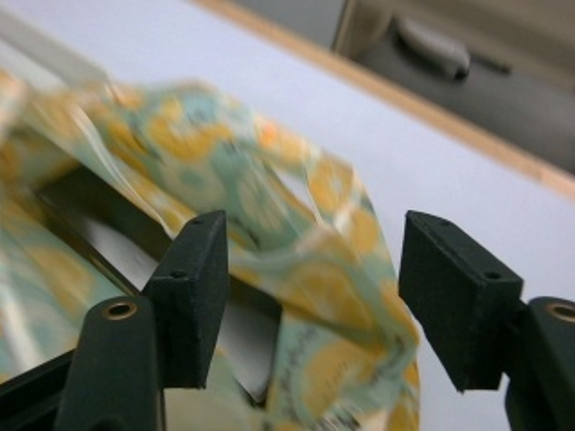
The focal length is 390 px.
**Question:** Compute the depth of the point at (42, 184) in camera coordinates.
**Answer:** It's 0.24m away.

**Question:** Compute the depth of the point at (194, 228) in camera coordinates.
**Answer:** It's 0.09m away.

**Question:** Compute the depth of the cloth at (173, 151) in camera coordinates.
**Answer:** It's 0.23m away.

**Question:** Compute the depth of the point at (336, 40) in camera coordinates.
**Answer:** It's 1.50m away.

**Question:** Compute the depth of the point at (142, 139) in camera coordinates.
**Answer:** It's 0.23m away.

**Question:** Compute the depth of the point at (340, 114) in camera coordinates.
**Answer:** It's 0.43m away.

